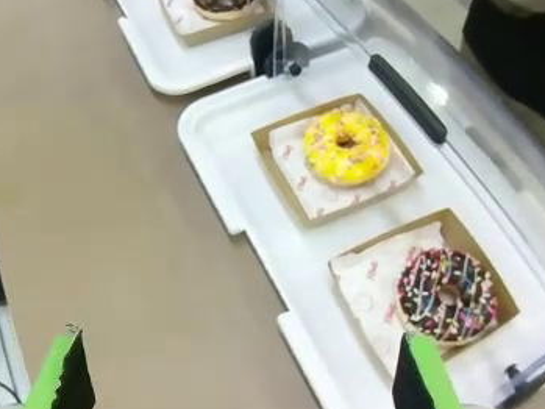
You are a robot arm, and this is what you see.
Q: How far does the camera sit from the spot at pixel [35, 395]? I need it in centimetres.
A: 10.6cm
Q: Is the spot at pixel [267, 144] farther from the camera than the spot at pixel [164, 331], or is it the other way around?
A: The spot at pixel [267, 144]
Q: Check whether the distance from the camera to the spot at pixel [195, 211] exceeds 27cm.
A: Yes
Q: For this image, determine the depth of the sprinkled donut near [445, 294]. I need it in centimetres.
A: 51.2cm
Q: I'm trying to figure out if the spot at pixel [520, 378] or the spot at pixel [253, 141] is closer to the camera. Which?
A: The spot at pixel [520, 378]
Q: Where along the depth axis is the spot at pixel [52, 172], counting from the camera? I need it in centimetres.
A: 63.5cm
Q: How far is the spot at pixel [195, 211] to the sprinkled donut near [445, 294]? I need it in centimetres.
A: 27.1cm
Q: The spot at pixel [520, 378] is how far from the spot at pixel [52, 172]? I need it in centimetres.
A: 54.3cm
